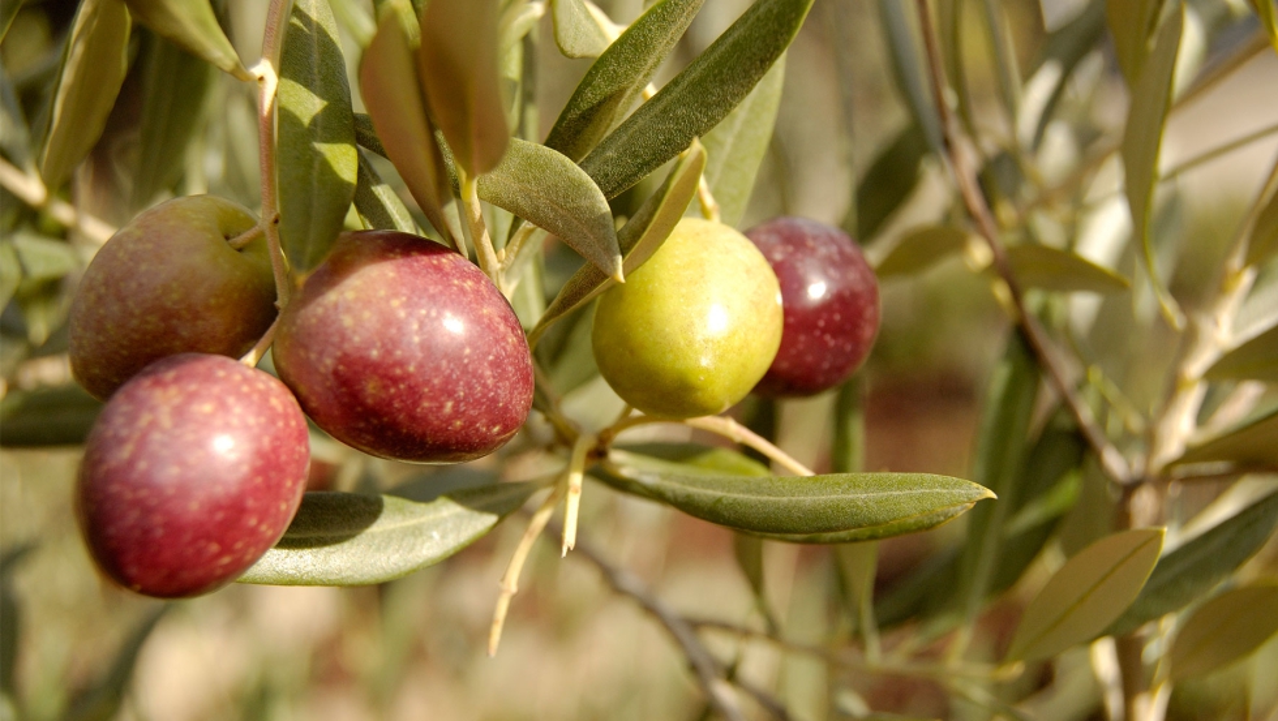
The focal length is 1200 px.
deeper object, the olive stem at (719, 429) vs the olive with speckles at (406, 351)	the olive stem
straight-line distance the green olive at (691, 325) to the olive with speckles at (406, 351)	3 cm
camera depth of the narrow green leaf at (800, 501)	11 cm
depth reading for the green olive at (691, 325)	11 cm
